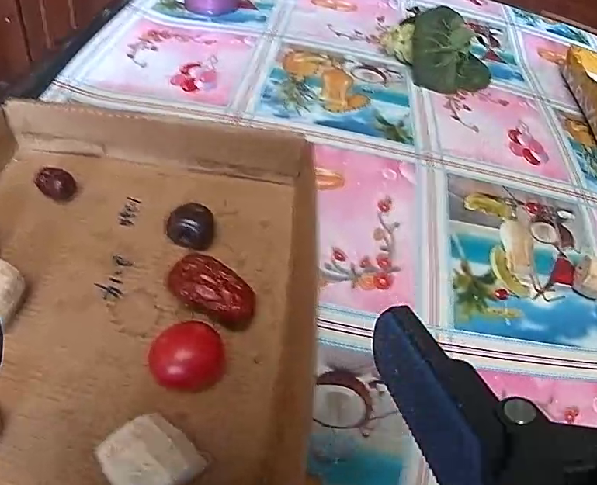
Query: Say the depth of the surface at <164, 123>. (Unit: inches)
Result: 10.8 inches
Query: Compared to the surface at <52, 341>, how much farther from the lens is the surface at <516, 82> (inches)?
Result: 10.0 inches
Query: Is the distance from the camera to the surface at <565, 293> greater than the distance to the surface at <400, 434>?
Result: Yes
Query: which is nearer, the surface at <102, 405> or the surface at <258, 23>
Result: The surface at <102, 405>
Query: Measure the surface at <565, 293> to the surface at <102, 405>, straight line. (Unit: inches)
Result: 11.1 inches
